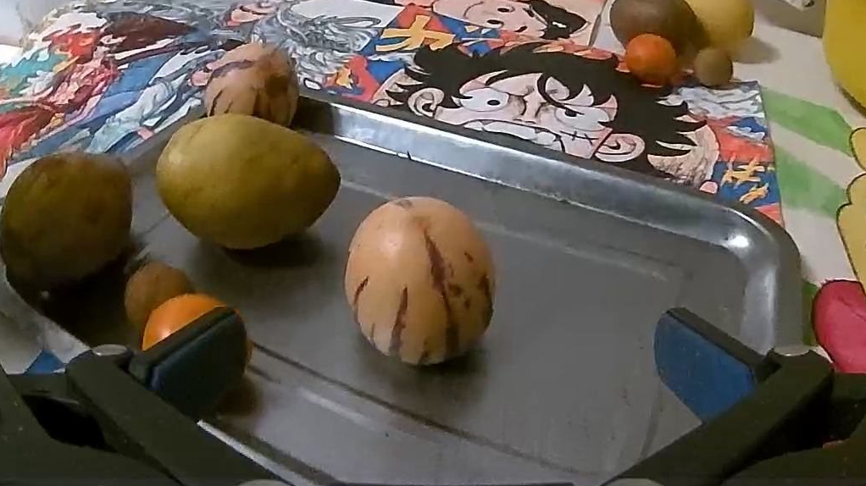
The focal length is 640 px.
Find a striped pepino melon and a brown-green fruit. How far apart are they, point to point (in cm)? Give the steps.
Striped pepino melon: pixel (420, 281), depth ~ 18.4 cm
Brown-green fruit: pixel (64, 219), depth ~ 19.8 cm
Gap across the image ~ 13.1 cm
Depth gap = 19.8 - 18.4 = 1.4 cm
Total distance = sqrt(gap across the image**2 + depth gap**2) = sqrt(13.1**2 + 1.4**2) = 13.2 cm
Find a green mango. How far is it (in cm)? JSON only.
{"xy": [247, 181], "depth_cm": 22.3}
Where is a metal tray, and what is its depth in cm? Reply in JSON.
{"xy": [613, 188], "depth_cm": 28.1}
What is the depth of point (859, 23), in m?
0.350
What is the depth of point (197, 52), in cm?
38.9
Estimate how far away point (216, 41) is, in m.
0.404
